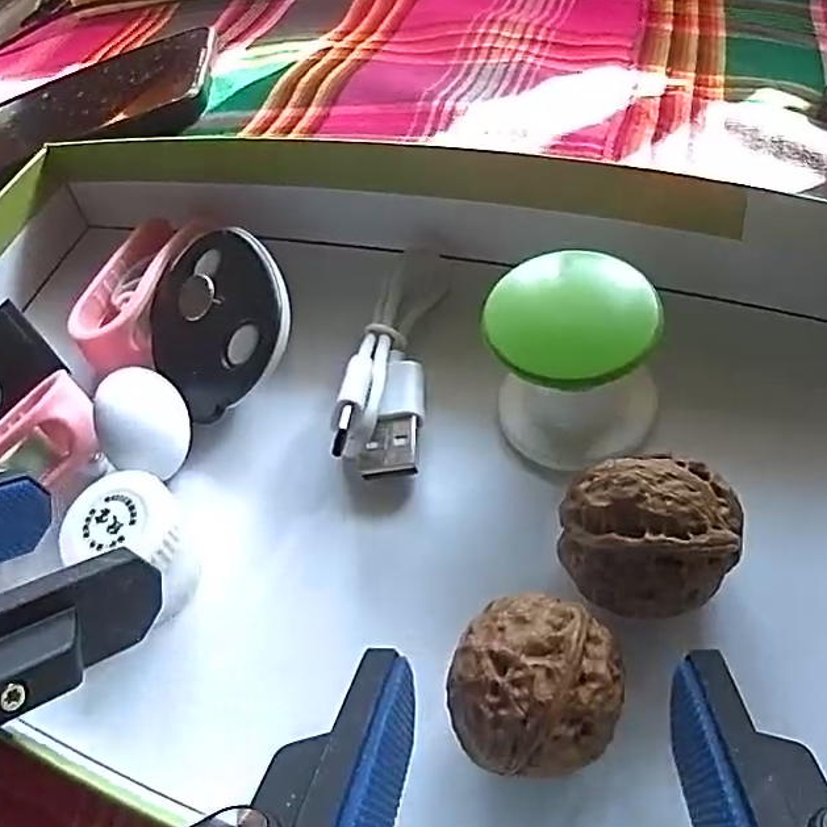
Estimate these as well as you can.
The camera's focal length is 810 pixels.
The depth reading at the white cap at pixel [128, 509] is 144mm.
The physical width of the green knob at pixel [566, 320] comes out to 33mm.
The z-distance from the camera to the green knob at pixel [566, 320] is 144mm.
